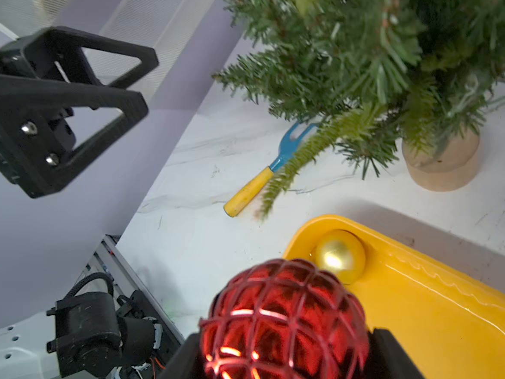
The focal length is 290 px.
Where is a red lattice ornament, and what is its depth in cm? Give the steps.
Pixel: (284, 340)
Edges: (201, 353), (368, 352)
Apparent size = sqrt((368 - 201)^2 + (353 - 352)^2) = 167 px
Physical size ≈ 4.4 cm
Depth = focal length * physical size / apparent size = 290 * 4.4 / 167 = 7.6 cm
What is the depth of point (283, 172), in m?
0.161
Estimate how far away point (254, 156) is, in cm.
53.7
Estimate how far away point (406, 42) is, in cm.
12.5
